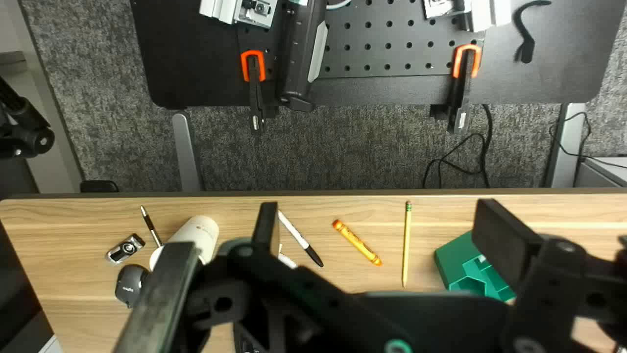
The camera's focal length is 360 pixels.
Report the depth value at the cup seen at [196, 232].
57.3 centimeters
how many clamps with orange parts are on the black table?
there are two of them.
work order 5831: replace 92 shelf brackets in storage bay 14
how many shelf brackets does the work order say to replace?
it says to replace 92 shelf brackets.
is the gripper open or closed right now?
it's open
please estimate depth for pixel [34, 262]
70.6 centimeters
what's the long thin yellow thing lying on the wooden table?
a pencil
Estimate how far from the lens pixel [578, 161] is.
124.3 centimeters
